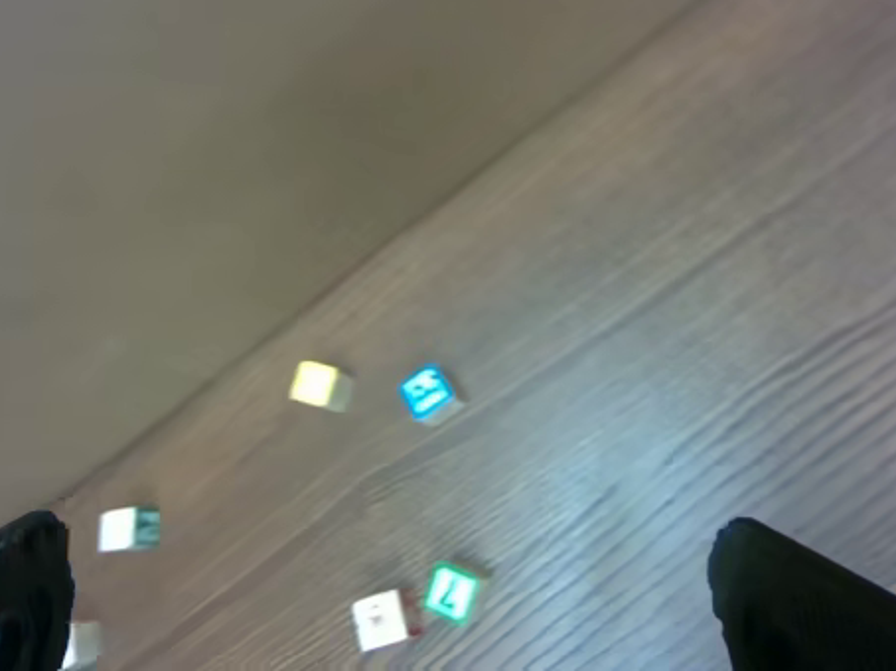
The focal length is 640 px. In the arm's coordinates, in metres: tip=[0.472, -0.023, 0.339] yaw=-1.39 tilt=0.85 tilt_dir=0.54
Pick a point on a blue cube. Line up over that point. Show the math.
Blue cube: at (433, 401)
Where the gripper would land: (620, 550)
Gap right in the image ≈ -0.114 m
Gap up in the image ≈ 0.097 m
Image right, in the arm's axes = (cos(yaw), sin(yaw)) = (cos(-1.39), sin(-1.39)) = (0.180, -0.984)
Image up, in the arm's axes = (-sin(yaw), cos(yaw)) = (0.984, 0.180)
Move = gap right * image right + gap up * image up = -0.114 * (0.180, -0.984) + 0.097 * (0.984, 0.180) = (0.075, 0.130) m
New position = tip + move = (0.472, -0.023) + (0.075, 0.130) = (0.547, 0.107) m
Length of the move = sqrt(0.075^2 + 0.130^2) = 0.150 m
Already lined up (within 0.02 m)? 0.150 >= 0.02, so no
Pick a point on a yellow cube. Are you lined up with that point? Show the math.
Yellow cube: at (322, 383)
Where the gripper would land: (620, 550)
Gap right in the image ≈ -0.202 m
Gap up in the image ≈ 0.117 m
Image right, in the arm's axes = (cos(yaw), sin(yaw)) = (cos(-1.39), sin(-1.39)) = (0.180, -0.984)
Image up, in the arm's axes = (-sin(yaw), cos(yaw)) = (0.984, 0.180)
Move = gap right * image right + gap up * image up = -0.202 * (0.180, -0.984) + 0.117 * (0.984, 0.180) = (0.079, 0.220) m
New position = tip + move = (0.472, -0.023) + (0.079, 0.220) = (0.551, 0.197) m
Length of the move = sqrt(0.079^2 + 0.220^2) = 0.234 m
Lined up (within 0.02 m)? 0.234 >= 0.02, so no
